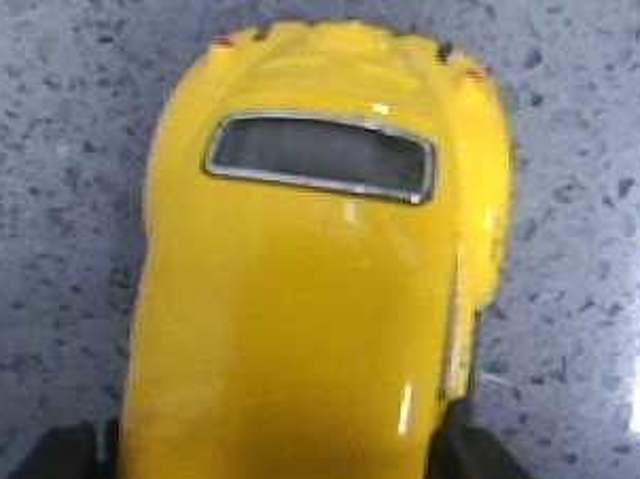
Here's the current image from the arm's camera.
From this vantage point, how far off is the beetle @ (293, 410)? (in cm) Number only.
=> 11.3
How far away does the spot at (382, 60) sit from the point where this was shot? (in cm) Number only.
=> 12.4
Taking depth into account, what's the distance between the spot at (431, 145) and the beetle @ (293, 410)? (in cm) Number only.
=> 3.4
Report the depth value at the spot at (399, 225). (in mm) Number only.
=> 115
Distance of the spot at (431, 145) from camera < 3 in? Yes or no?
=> no
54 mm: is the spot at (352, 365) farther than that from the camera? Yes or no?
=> yes
